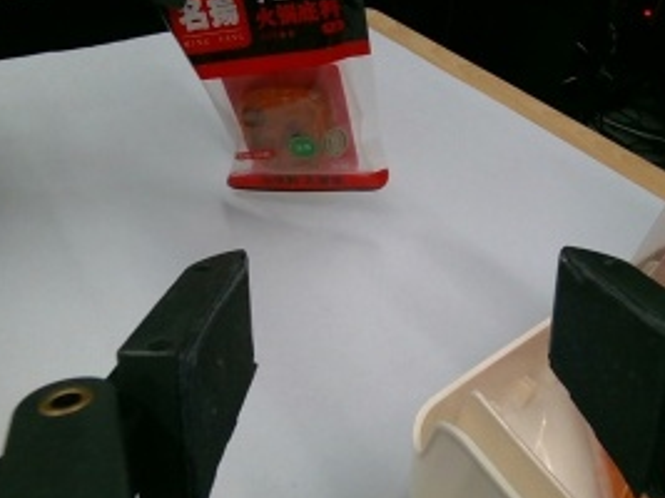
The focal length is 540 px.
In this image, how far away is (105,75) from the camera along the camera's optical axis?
0.499 meters

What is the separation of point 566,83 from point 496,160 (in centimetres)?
143.0

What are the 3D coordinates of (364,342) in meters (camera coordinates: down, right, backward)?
(0.051, 0.018, -0.296)

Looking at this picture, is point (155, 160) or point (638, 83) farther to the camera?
point (638, 83)

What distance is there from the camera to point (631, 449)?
74 millimetres

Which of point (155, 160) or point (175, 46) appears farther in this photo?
point (175, 46)

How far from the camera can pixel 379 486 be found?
23.9 centimetres

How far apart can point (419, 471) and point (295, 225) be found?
20.4 cm

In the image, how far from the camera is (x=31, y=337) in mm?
290

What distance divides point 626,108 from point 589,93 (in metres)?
0.269

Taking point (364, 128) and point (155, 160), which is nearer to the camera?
point (364, 128)

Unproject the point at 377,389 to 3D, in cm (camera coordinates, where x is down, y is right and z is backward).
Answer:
(7.2, 2.3, -27.5)

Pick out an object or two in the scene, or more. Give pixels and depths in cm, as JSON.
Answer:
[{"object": "tray", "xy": [466, 449], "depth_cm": 16.3}]

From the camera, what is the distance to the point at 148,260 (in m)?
0.335

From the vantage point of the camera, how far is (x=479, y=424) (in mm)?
205

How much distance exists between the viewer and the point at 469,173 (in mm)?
421

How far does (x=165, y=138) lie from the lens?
432mm
